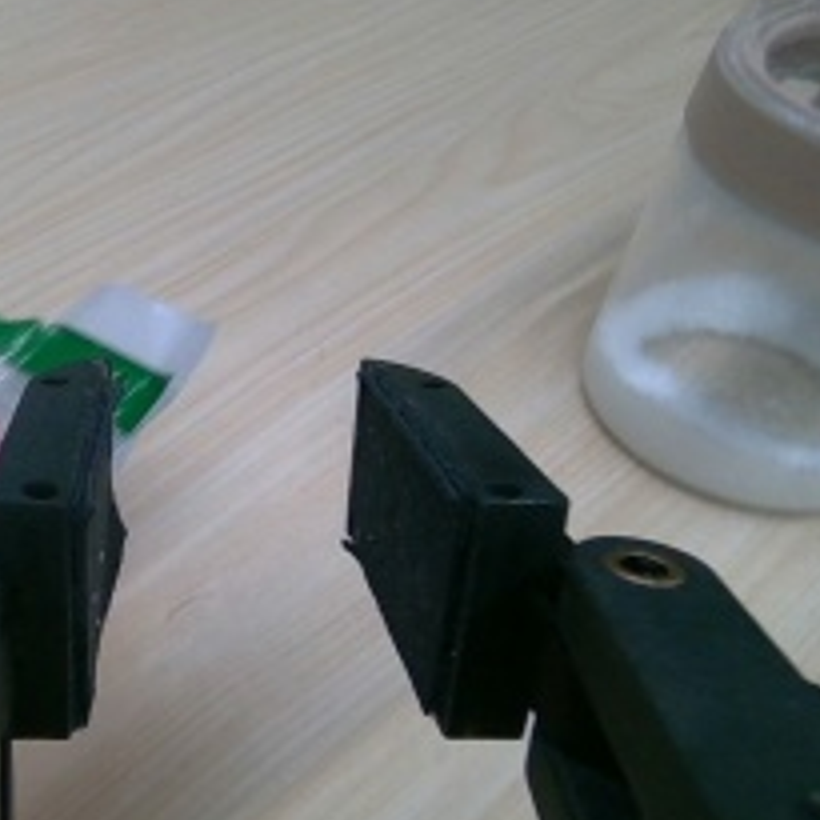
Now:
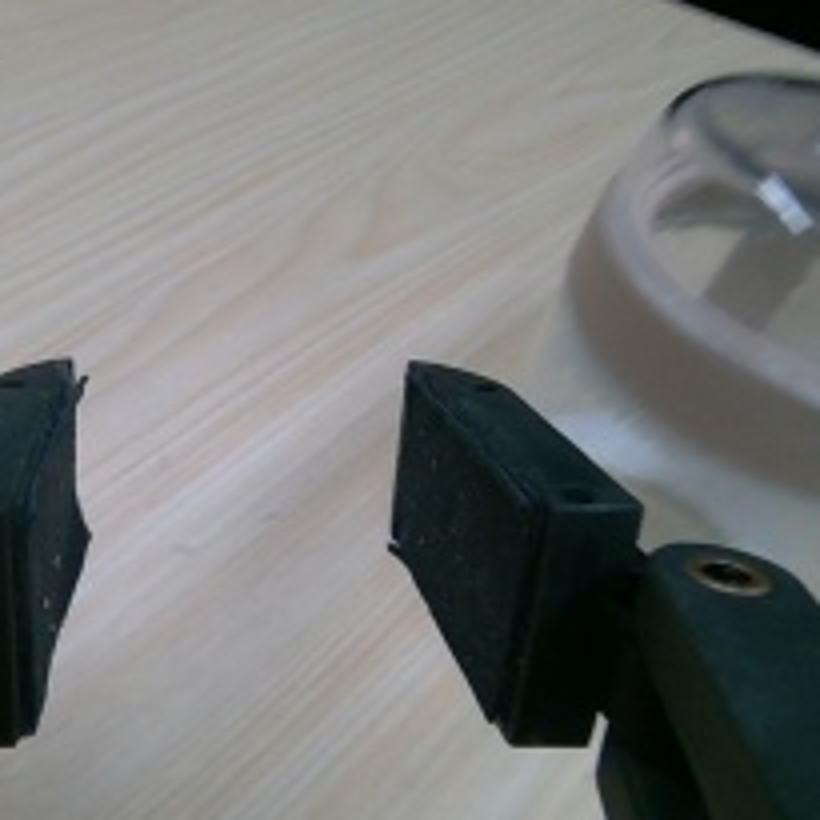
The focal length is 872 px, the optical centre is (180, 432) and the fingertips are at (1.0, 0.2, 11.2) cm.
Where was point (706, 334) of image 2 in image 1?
out of view
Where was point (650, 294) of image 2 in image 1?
[778, 113]
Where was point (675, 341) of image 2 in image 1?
[813, 146]
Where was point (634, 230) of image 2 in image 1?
[752, 70]
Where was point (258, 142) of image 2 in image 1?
[395, 87]
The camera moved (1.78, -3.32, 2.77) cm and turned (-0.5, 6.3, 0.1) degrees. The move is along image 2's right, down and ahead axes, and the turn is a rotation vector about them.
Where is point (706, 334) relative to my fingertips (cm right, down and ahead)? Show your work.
Same point in image 1: out of view, so can't triangulate
Depth by eye ≈ 13.2 cm
Right of the camera = (x - centre x) × depth / focal length = (706 - 180) × 13.2 / 872 = 8.0 cm
Down from the camera = (y - centre y) × depth / focal length = (334 - 432) × 13.2 / 872 = -1.5 cm
Offset = (right, down, depth) - fingertips = (8.0, -1.5, 13.2) - (1.0, 0.2, 11.2) = (7.0, -1.7, 2.0) cm
Would closing now pinch that exact spot? no
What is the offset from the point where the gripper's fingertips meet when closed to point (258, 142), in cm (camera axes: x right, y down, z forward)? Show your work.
Same point in image 1: (395, 87)
Lens distortion: small
Without the rotation = (395, 87) rotated by (0.5, -6.3, -0.1) degrees = (296, 85)
Parallax in y = 85 - 142 = -57 px
Pixels from centre = 85 - 432 = -347 px
Depth = (focal length × move down - pixels from centre × move ahead) / parallax = (872 × (-3.32) - (-347) × 2.77) / (-57) = (-2895.04 - (-961.19)) / (-57) = -1933.85 / (-57) = 33.9 cm
Right of the camera = (x - centre x) × depth / focal length = (258 - 180) × 33.9 / 872 = 3.0 cm
Down from the camera = (y - centre y) × depth / focal length = (142 - 432) × 33.9 / 872 = -11.3 cm
Offset = (right, down, depth) - fingertips = (3.0, -11.3, 33.9) - (1.0, 0.2, 11.2) = (2.0, -11.5, 22.7) cm
Would closing now pinch that exact spot? no
